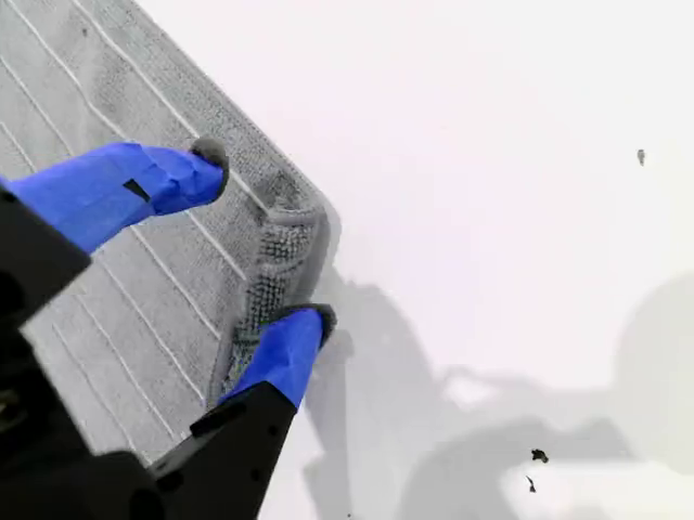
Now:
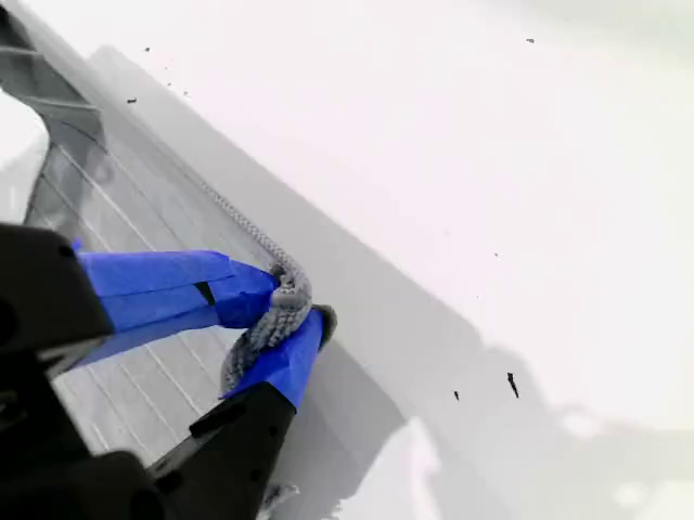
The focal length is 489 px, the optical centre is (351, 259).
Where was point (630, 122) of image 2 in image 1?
out of view
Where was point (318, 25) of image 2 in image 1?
out of view
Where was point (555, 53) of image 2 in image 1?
out of view
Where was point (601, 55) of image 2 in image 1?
out of view
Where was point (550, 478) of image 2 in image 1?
out of view
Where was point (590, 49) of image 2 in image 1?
out of view
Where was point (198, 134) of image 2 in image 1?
out of view
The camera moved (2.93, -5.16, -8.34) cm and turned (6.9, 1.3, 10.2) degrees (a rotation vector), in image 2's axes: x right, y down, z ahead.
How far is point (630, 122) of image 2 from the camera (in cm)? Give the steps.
Same point in image 1: out of view, so can't triangulate
Depth by eye ≈ 18.3 cm
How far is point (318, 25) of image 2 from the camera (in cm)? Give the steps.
Same point in image 1: out of view, so can't triangulate
Depth by eye ≈ 21.8 cm
